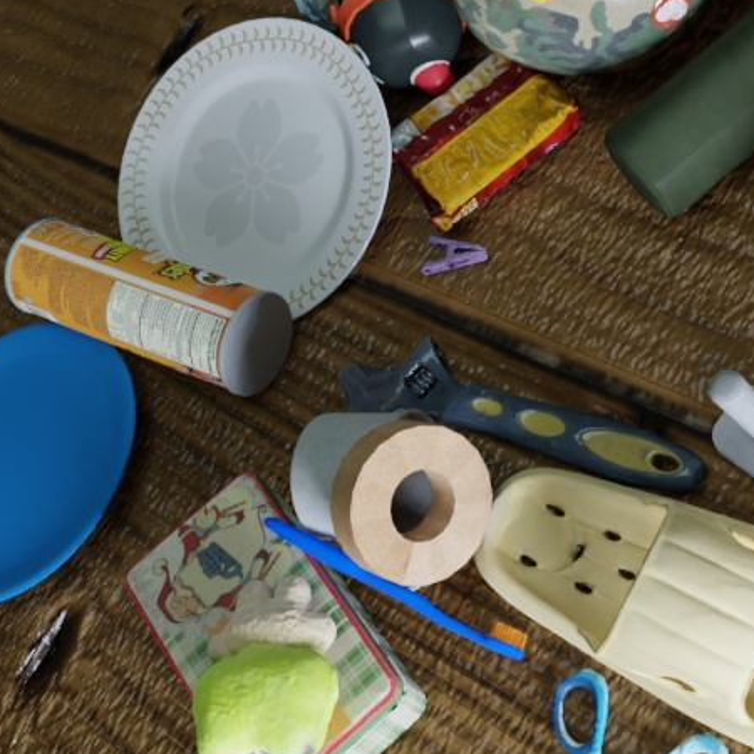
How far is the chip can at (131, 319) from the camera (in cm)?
111.4
